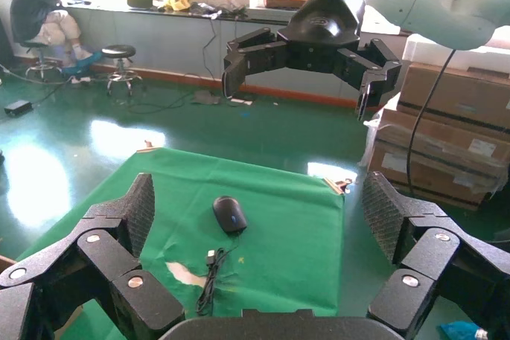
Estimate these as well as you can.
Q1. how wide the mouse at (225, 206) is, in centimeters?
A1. 5.9 centimeters

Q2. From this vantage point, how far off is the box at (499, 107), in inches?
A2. 64.8 inches

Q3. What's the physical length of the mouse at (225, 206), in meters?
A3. 0.089 meters

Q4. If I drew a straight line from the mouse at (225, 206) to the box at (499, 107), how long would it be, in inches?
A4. 66.8 inches

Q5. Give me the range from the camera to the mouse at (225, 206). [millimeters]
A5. 720 millimeters

